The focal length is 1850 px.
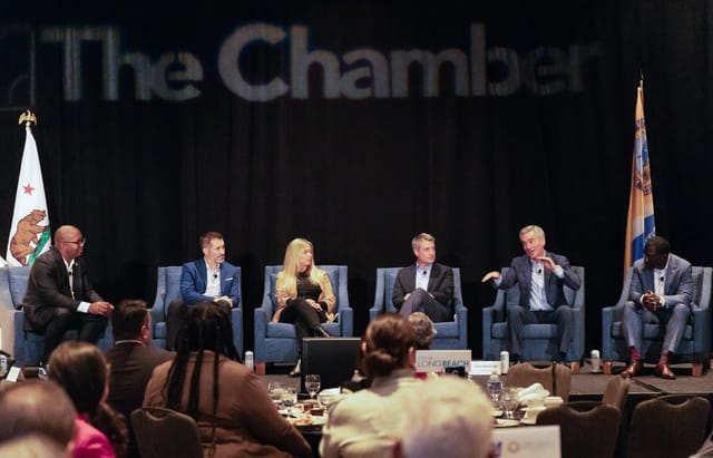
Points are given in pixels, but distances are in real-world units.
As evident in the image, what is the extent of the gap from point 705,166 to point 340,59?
3.19m

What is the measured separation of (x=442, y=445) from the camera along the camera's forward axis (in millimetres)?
3285

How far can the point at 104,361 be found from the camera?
4941mm

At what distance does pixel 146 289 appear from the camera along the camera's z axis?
15707 millimetres

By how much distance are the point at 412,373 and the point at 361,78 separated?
10153mm

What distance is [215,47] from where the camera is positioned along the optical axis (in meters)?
15.6

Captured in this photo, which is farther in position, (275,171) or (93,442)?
(275,171)

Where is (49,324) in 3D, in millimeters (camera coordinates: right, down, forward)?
(-2289, 715, 13787)

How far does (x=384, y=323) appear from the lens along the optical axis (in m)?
5.72

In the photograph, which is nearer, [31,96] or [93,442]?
[93,442]

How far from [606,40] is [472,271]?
7.36 ft

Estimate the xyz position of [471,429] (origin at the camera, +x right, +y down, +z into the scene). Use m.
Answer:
(0.21, 0.36, 3.33)

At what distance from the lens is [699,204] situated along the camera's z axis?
1544 centimetres

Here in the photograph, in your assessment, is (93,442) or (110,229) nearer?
(93,442)

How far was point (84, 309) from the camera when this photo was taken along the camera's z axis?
1372 centimetres

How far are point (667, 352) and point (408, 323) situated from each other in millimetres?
7994

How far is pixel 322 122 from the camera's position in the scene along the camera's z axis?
51.6 ft

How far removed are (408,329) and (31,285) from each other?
332 inches

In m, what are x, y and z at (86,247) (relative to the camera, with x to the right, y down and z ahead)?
(-2.29, 0.16, 15.70)

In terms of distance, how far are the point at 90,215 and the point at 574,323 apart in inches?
171

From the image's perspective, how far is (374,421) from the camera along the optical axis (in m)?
5.49
